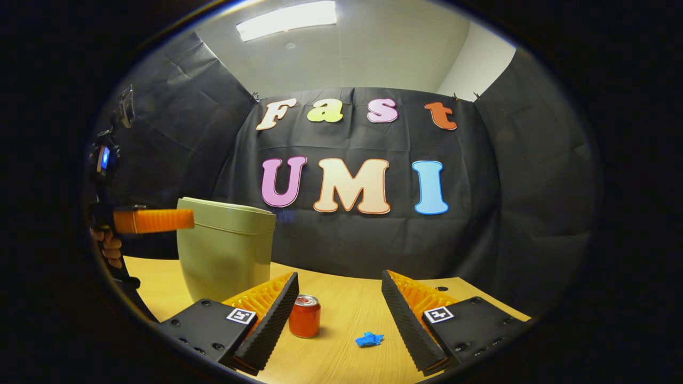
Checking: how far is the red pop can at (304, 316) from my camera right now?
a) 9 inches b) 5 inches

a)

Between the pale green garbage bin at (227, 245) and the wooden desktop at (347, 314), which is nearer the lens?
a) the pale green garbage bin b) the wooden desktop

a)

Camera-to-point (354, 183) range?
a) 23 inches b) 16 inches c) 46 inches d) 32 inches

d)

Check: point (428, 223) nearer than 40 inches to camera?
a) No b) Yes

b)

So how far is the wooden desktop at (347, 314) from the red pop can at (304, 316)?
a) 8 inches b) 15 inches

a)

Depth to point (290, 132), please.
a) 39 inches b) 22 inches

a)

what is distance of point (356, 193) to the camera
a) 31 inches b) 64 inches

a)

